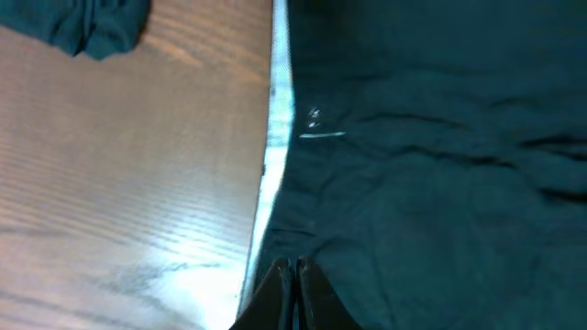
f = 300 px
From the look of it, pixel (276, 174) is 30 centimeters from the camera.
From the look of it, pixel (391, 315) is 31 centimeters from the camera.
From the look of it, pixel (7, 151) is 26 centimeters from the camera.
From the look of it, pixel (59, 161) is 27 centimeters from the camera.
